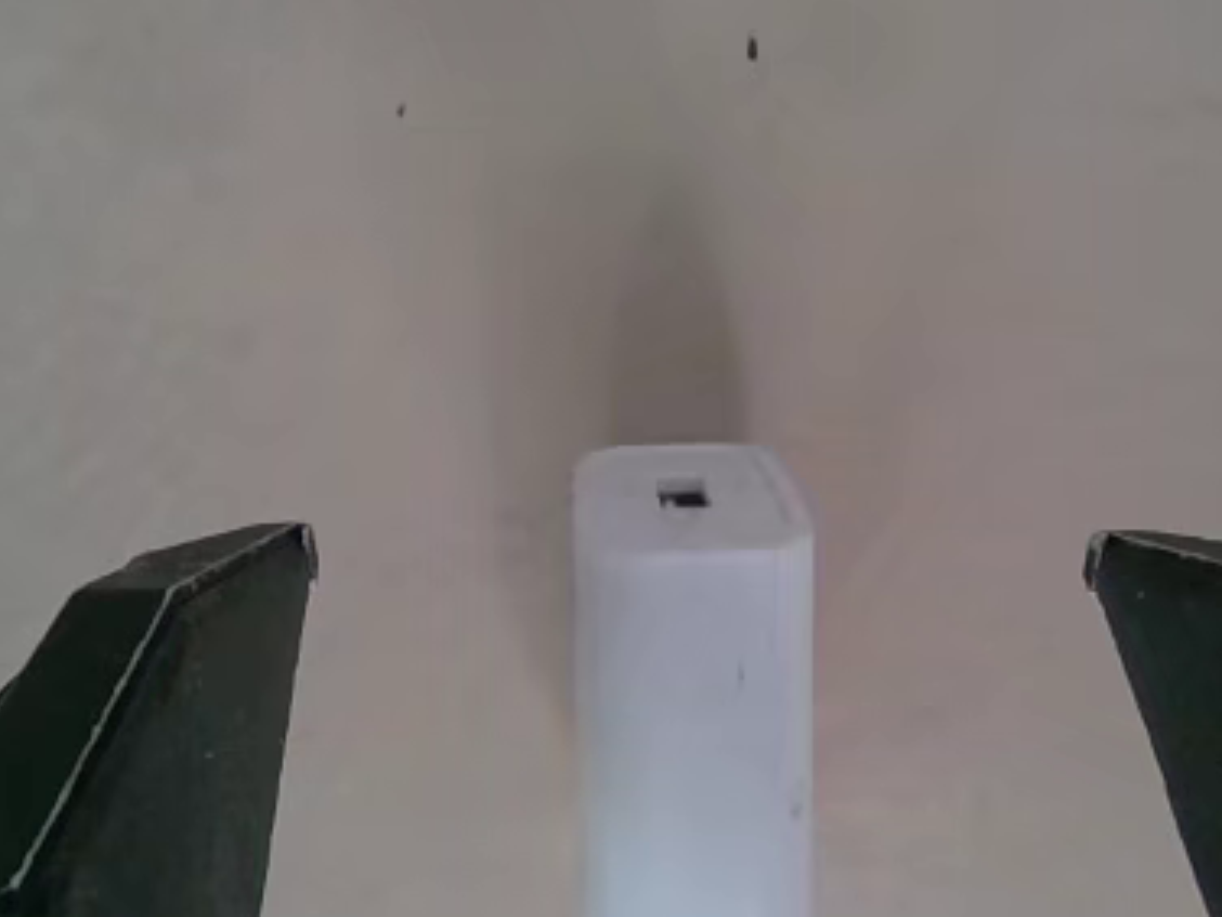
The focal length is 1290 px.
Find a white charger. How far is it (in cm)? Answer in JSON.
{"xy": [693, 534], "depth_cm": 12.0}
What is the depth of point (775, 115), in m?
0.14
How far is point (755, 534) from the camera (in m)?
0.12
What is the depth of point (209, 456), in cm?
14.2
